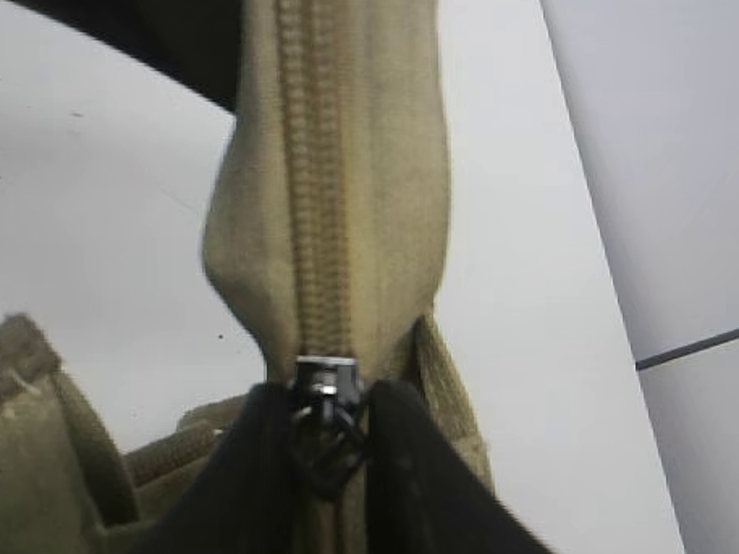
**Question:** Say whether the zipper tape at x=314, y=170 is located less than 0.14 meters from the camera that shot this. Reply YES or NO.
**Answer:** YES

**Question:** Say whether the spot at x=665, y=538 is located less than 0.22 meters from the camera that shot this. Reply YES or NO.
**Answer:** NO

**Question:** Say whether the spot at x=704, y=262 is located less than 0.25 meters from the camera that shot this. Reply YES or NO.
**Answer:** NO

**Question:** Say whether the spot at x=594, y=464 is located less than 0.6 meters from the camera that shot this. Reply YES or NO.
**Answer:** YES

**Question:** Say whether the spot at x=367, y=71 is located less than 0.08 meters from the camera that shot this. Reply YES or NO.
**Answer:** NO

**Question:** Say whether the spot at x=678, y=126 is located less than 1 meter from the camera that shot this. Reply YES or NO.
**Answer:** YES

